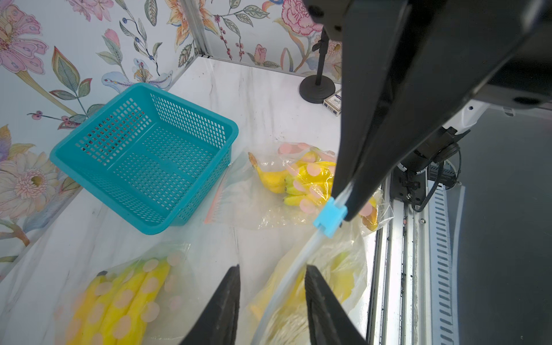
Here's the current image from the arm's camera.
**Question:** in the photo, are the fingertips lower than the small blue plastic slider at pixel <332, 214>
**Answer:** yes

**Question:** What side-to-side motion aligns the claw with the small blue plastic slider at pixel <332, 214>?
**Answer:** right by 2.6 cm

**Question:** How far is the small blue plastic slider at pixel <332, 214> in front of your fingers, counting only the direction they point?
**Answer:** 0.6 cm

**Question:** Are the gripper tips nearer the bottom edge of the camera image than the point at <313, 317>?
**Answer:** no

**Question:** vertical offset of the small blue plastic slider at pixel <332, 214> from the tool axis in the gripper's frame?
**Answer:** up by 3.1 cm

